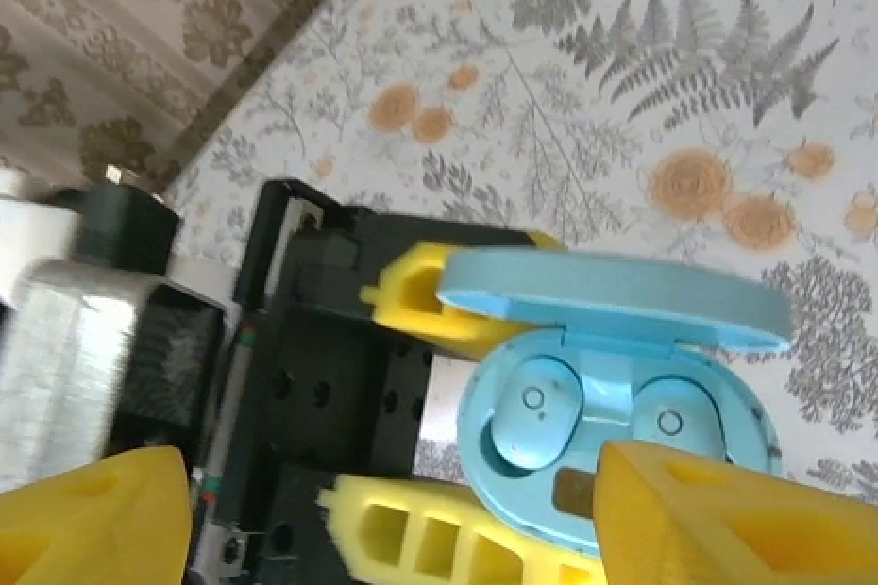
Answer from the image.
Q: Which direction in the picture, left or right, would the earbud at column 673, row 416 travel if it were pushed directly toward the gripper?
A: left
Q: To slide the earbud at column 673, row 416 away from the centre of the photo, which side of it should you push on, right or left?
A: left
